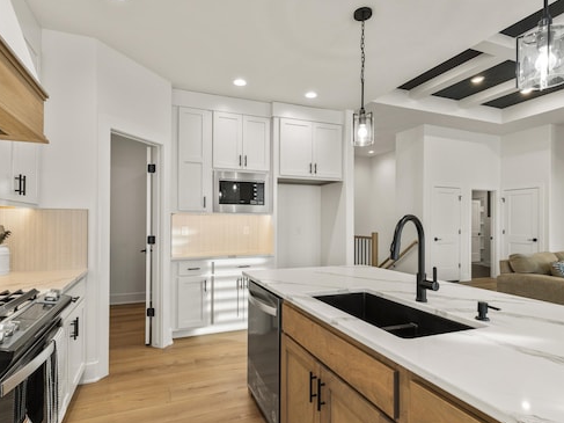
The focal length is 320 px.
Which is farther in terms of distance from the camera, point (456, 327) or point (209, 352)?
point (209, 352)

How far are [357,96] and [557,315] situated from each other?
11.2 feet

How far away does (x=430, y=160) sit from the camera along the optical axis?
6.15 metres

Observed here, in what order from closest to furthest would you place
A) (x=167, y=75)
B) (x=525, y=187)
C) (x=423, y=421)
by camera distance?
(x=423, y=421) < (x=167, y=75) < (x=525, y=187)

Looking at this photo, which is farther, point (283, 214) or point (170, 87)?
point (283, 214)

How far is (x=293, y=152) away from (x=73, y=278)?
9.53ft

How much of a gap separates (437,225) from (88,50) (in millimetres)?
5996

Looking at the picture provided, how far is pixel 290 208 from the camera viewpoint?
16.1ft

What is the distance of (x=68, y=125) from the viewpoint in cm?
263

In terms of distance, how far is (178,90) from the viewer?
3.79m

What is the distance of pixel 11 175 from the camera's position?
2058 millimetres

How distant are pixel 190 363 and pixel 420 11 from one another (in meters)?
3.53

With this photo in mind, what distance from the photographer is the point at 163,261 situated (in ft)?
11.0

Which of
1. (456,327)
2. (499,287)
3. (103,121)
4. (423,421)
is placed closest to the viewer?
(423,421)

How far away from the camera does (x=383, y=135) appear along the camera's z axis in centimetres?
679

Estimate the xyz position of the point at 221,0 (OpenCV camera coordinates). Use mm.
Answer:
(-437, -1515, 2355)

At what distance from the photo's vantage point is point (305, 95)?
4.05m

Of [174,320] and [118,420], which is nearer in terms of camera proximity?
[118,420]

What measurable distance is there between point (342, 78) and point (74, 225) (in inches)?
119

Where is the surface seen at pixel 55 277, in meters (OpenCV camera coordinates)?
(-1.63, 0.47, 2.24)

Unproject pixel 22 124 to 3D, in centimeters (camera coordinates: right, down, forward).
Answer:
(-110, -37, 134)

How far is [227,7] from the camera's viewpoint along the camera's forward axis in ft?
7.98

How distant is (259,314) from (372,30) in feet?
8.02
